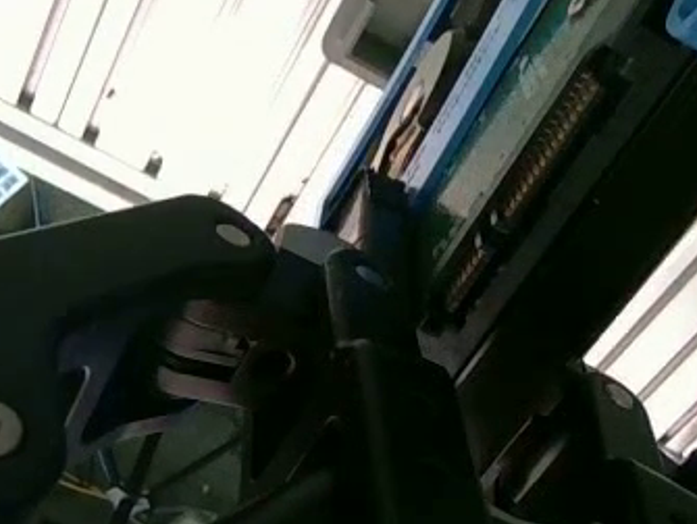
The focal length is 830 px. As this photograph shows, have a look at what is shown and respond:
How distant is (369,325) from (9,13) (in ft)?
1.433

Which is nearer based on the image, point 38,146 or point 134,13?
point 134,13

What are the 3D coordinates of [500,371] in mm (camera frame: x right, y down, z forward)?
(23, 17, 125)

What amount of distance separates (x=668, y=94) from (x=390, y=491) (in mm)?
63

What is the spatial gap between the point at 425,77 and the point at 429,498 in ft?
0.426

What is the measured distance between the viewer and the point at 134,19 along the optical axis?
18.48 inches

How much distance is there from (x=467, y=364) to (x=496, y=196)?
2.6cm

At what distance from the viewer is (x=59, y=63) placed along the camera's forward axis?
0.484 meters

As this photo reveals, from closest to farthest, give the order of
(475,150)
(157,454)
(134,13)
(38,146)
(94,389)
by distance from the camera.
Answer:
1. (94,389)
2. (475,150)
3. (134,13)
4. (38,146)
5. (157,454)

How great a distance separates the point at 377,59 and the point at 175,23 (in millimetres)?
118

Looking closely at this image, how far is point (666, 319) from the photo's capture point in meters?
0.533

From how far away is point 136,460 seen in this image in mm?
1424

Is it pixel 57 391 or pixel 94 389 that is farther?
pixel 94 389

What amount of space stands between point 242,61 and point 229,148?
0.054 metres

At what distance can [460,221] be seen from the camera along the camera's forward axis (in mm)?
132

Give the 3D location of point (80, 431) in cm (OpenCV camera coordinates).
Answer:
(-3.1, 2.0, 9.7)

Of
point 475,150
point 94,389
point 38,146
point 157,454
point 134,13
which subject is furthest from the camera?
point 157,454

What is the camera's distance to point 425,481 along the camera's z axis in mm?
79

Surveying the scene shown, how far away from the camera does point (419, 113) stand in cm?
18.4

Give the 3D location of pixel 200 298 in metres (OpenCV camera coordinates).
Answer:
(-0.018, 0.005, 0.104)

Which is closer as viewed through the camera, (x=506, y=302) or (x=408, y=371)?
(x=408, y=371)

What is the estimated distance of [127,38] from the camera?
0.475m

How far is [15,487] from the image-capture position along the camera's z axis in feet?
0.217
